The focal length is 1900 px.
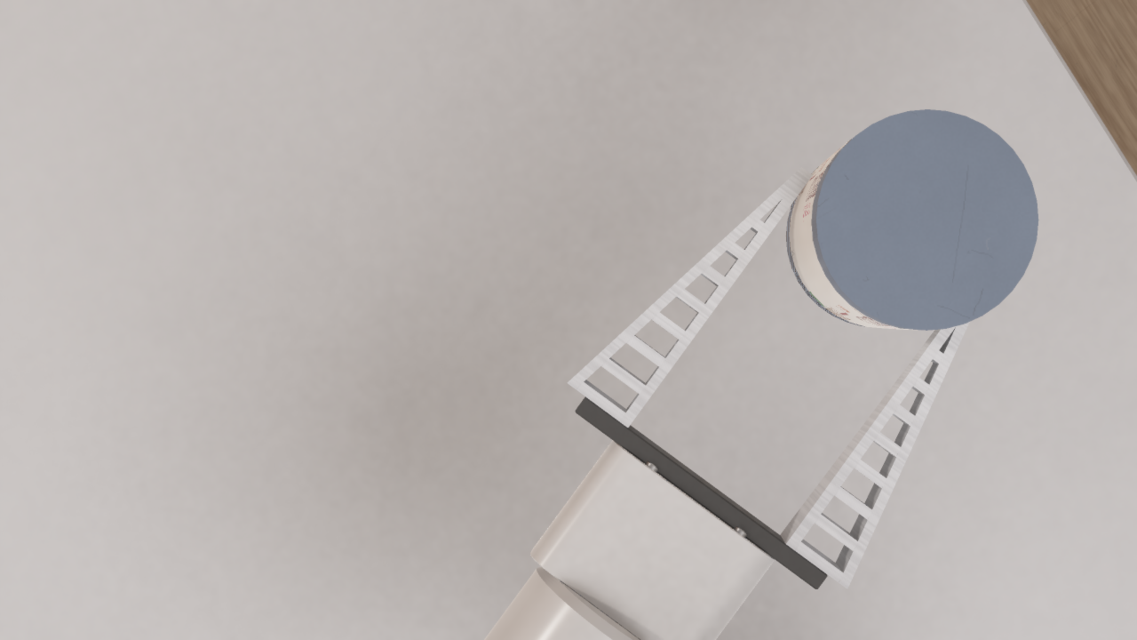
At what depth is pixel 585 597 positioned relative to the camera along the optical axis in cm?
58.6

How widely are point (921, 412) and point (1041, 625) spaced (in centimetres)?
25.3

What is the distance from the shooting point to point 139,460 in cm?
82.9

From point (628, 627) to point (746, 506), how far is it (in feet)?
0.77

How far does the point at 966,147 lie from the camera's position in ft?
1.70

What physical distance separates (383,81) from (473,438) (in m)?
0.16

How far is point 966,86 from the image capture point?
821 millimetres

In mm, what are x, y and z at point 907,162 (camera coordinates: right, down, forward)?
(93, -43, 518)

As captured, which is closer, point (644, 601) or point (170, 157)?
point (644, 601)

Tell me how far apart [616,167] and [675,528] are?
0.902ft

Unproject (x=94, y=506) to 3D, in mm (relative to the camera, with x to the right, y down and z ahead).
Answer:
(-207, 81, 828)

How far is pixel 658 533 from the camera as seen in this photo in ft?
1.92

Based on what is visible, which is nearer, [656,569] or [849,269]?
[849,269]

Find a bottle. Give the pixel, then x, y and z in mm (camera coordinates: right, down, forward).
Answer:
[914,224], at (94, -26, 518)

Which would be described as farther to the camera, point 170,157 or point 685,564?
point 170,157

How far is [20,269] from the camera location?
83.8 cm

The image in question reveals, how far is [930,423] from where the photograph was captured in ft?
2.66

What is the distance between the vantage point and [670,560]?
585mm
